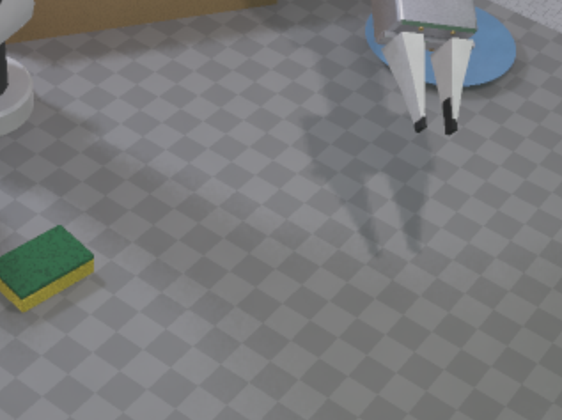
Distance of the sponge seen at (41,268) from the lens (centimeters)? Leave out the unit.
118
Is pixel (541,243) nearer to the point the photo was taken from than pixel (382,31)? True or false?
false
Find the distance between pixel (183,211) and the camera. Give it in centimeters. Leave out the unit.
129
